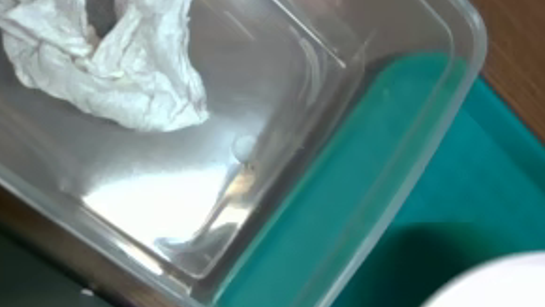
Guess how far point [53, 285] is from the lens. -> Looks like 12.2 inches.
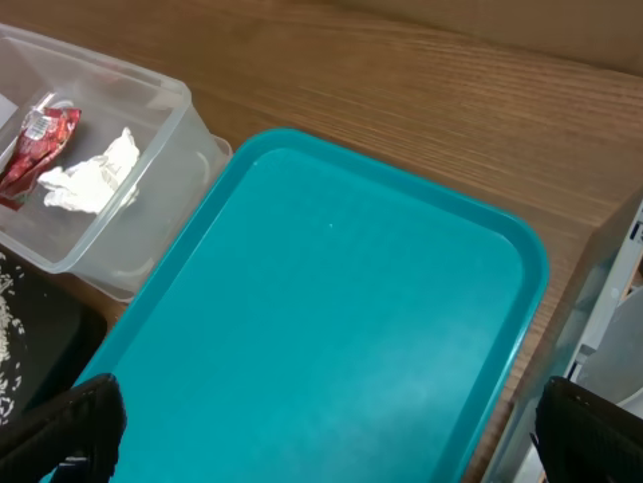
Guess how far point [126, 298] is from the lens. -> Looks like 16.2 inches.
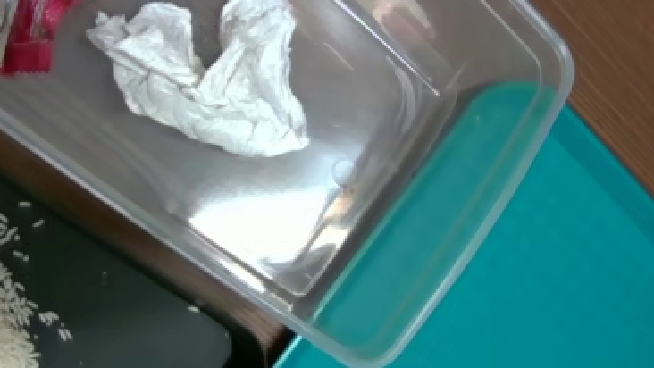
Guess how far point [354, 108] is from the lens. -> Looks like 14.1 inches.
